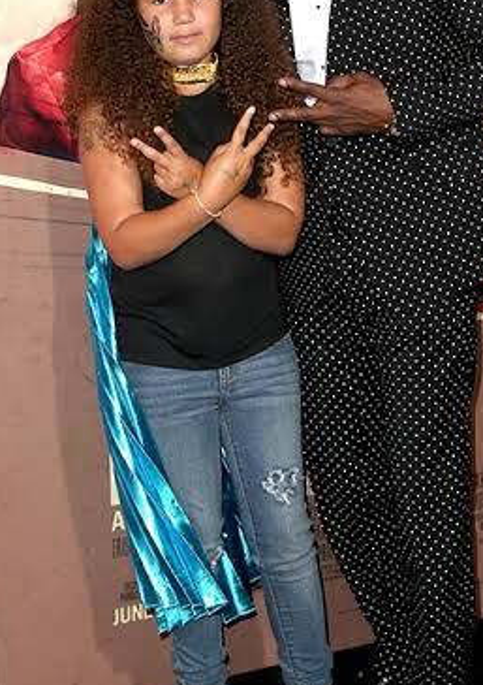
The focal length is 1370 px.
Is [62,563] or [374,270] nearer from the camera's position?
[374,270]

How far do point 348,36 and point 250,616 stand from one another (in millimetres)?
1228

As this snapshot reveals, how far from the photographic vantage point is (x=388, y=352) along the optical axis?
7.28 feet

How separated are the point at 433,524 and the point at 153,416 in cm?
49

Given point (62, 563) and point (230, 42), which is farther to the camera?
point (62, 563)

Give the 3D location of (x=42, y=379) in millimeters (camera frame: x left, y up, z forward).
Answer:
(360, -66, 2513)

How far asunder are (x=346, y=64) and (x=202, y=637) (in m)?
0.98

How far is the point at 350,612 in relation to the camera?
2.87m

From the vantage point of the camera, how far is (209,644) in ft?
7.73

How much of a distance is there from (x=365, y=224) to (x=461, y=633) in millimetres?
707

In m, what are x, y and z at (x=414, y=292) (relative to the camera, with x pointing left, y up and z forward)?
(-0.27, 0.08, 2.16)

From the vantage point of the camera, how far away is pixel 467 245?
2155 mm

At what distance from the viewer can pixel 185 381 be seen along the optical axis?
2186 mm

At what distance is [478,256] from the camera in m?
2.16

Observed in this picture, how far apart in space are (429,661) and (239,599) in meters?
0.35

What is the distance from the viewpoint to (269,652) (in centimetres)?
283

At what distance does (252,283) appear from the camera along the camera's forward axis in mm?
2178

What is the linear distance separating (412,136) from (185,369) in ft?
1.67

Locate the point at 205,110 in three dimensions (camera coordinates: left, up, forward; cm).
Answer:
(5, 36, 210)

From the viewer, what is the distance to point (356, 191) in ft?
7.06

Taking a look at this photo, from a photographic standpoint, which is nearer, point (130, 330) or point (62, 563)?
point (130, 330)
